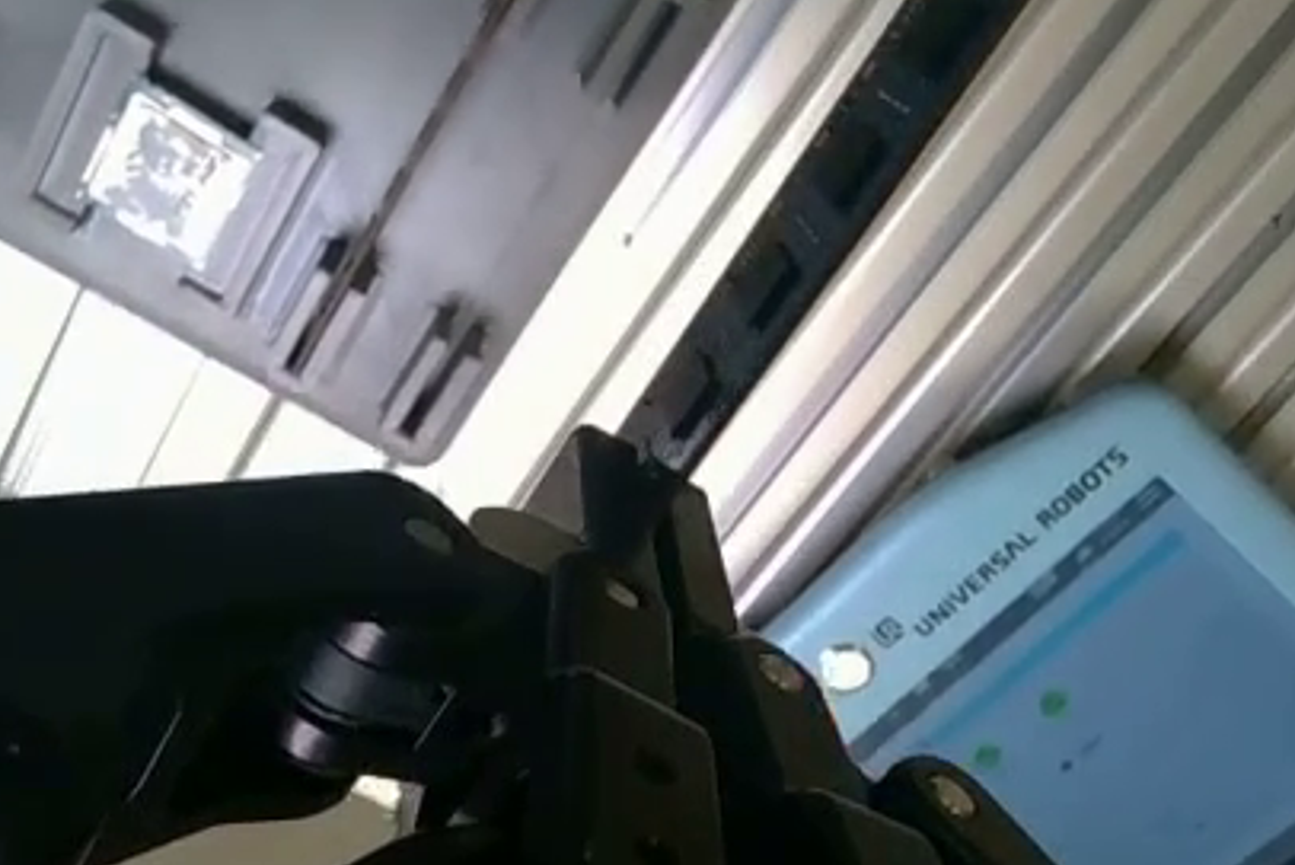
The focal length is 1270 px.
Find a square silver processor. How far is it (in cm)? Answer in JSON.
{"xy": [167, 173], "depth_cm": 33.0}
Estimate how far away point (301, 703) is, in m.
0.105
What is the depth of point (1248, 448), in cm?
39.5
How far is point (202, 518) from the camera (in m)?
0.100
